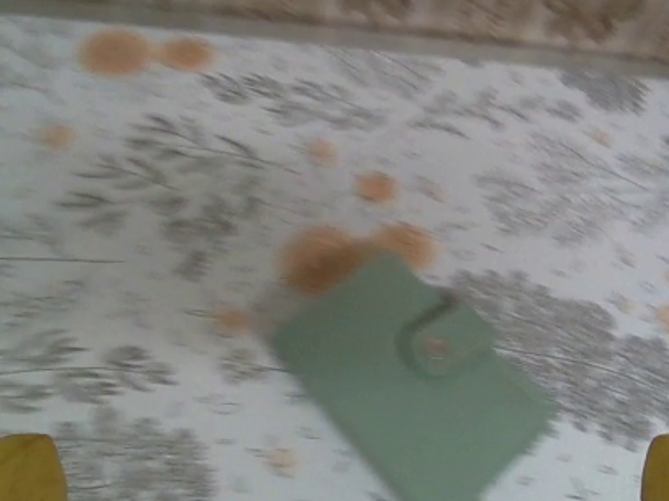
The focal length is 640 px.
Could you tell me the width of the dull-green card holder in m?
0.102 m
What is the depth value of the dull-green card holder in m?
0.269 m
